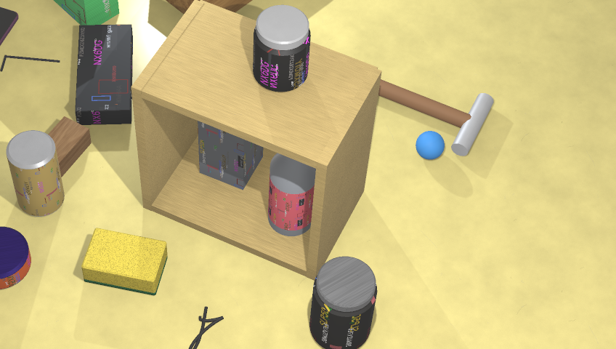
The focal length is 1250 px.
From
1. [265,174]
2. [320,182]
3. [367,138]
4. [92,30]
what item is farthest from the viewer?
[92,30]

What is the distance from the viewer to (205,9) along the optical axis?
5.453 feet

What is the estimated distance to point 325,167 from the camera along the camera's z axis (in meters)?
1.524

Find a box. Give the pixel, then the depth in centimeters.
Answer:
(104,75), 189.2 centimeters

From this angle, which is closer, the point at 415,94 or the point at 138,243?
the point at 138,243

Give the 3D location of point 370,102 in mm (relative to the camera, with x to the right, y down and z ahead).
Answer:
(80, -93, 1619)

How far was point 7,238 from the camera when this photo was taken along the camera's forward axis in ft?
5.618

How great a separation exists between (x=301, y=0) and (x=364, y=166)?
16.13 inches

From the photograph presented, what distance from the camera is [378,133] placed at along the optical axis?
6.218 feet

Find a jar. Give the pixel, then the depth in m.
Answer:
(343, 303), 1.577 m

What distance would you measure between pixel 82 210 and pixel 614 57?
87.7 cm

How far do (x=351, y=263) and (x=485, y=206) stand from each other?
0.303 meters

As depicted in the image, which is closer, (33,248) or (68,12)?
(33,248)

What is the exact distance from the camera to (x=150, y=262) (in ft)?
5.562

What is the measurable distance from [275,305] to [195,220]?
0.172 m

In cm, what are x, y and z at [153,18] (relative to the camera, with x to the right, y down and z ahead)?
(-24.8, -25.0, 201.0)

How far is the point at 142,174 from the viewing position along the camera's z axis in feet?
5.668

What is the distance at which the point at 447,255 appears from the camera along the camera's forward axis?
69.79 inches

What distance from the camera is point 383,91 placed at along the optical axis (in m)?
1.918
